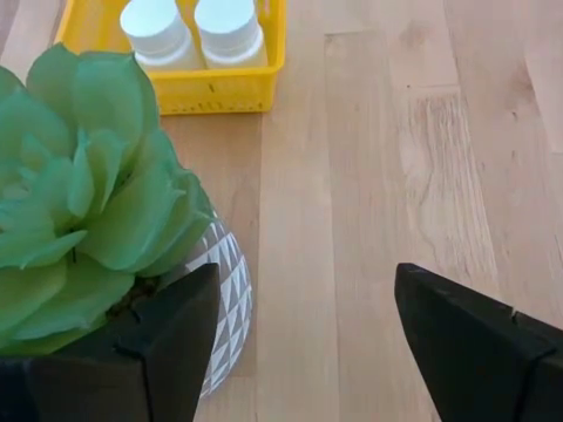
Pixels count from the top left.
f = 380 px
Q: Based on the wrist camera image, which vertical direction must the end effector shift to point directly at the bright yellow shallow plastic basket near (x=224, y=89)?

up

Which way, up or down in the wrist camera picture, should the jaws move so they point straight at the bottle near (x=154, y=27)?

up

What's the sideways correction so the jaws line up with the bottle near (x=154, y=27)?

left by 0.079 m

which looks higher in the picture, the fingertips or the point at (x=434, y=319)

the fingertips

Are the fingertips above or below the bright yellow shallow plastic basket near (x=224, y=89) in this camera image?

below

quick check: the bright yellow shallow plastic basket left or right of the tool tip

left

